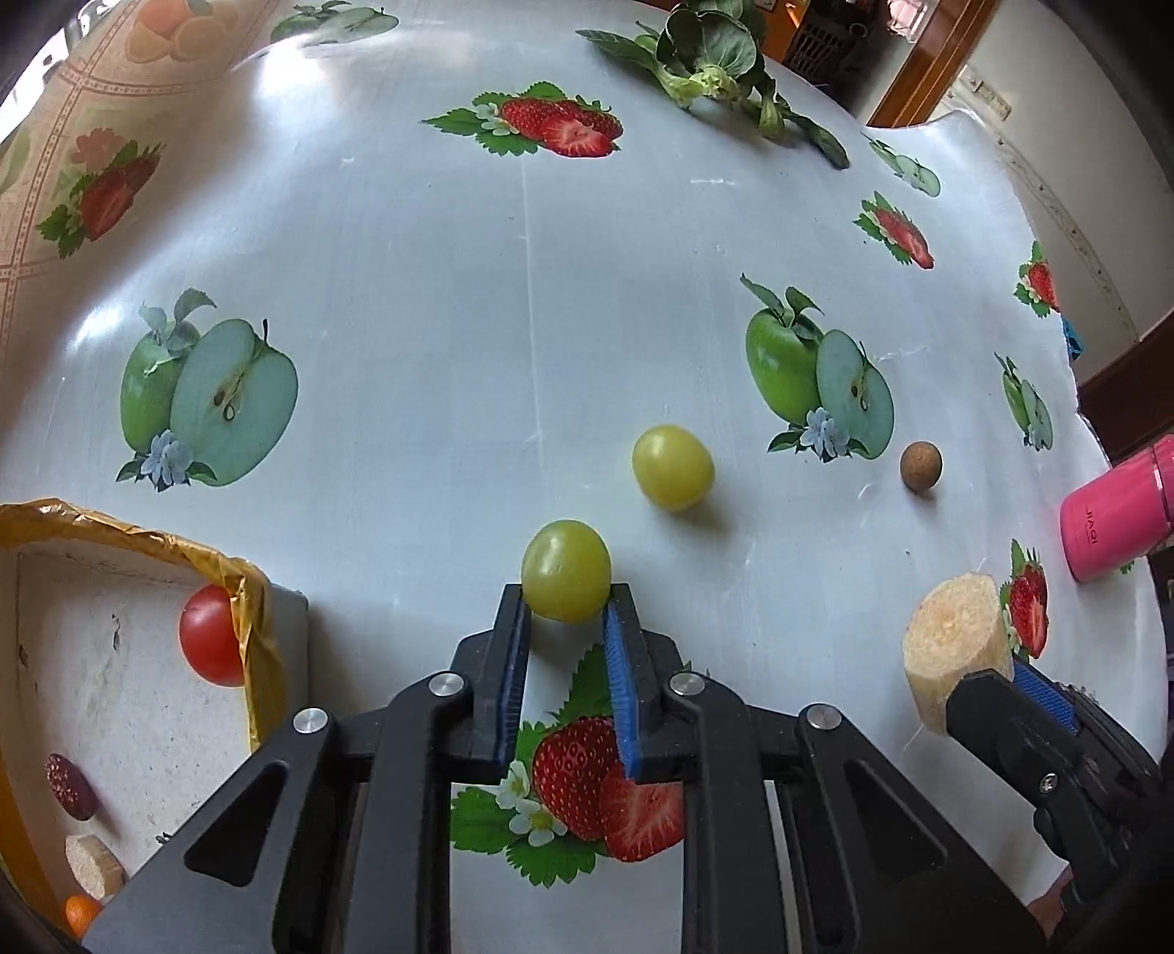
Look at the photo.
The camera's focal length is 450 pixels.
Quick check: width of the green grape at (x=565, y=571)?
0.9 inches
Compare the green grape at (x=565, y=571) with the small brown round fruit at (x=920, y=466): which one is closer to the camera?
the green grape
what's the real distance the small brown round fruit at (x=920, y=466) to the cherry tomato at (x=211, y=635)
10.1 inches
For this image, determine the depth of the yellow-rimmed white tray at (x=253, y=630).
3.1 inches
